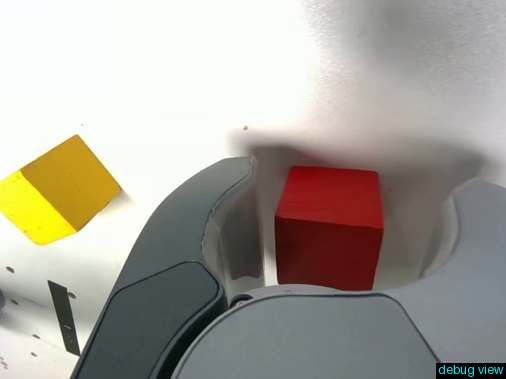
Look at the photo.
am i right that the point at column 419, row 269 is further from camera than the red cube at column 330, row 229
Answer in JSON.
{"estimate": true}
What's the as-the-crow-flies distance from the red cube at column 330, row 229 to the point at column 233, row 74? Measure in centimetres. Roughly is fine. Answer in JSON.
{"estimate_cm": 8}
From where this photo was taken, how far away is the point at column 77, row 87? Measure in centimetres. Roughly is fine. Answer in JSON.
{"estimate_cm": 16}
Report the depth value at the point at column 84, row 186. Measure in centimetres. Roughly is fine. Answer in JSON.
{"estimate_cm": 17}
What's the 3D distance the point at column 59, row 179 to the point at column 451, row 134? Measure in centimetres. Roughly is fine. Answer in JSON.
{"estimate_cm": 18}
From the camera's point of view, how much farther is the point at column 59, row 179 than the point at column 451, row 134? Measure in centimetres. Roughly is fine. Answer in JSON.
{"estimate_cm": 4}
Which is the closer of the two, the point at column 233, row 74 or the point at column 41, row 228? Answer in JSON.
{"estimate": "point at column 233, row 74"}
